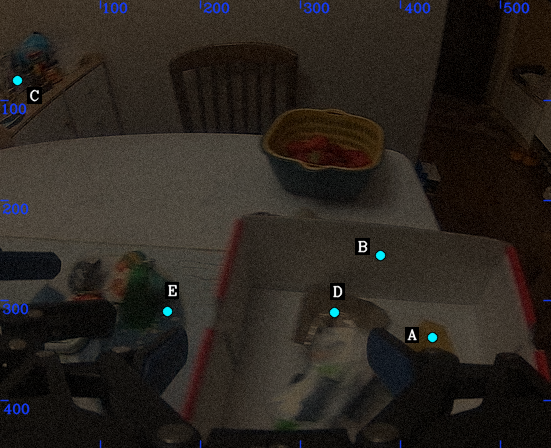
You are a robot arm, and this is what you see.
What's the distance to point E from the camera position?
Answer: 385 mm
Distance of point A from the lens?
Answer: 300 mm
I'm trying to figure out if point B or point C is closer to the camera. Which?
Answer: point B
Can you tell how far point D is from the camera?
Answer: 318 mm
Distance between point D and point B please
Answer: 78 mm
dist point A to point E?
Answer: 292 mm
